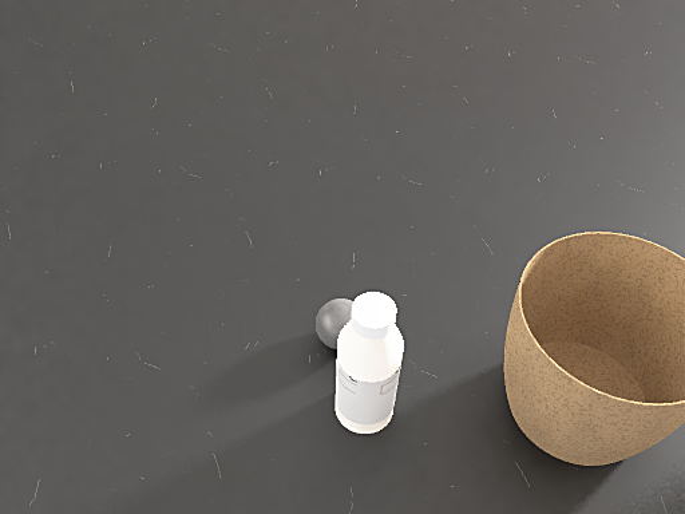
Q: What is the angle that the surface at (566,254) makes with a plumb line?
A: 1 deg.
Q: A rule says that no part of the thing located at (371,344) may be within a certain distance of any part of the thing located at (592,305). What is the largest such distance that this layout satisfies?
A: 3 in.
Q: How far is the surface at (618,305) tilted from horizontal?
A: 81 deg.
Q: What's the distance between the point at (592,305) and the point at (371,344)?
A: 9 in.
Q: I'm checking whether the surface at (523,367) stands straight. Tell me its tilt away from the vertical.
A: 3 deg.
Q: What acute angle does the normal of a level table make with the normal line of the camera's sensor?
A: 41 deg.
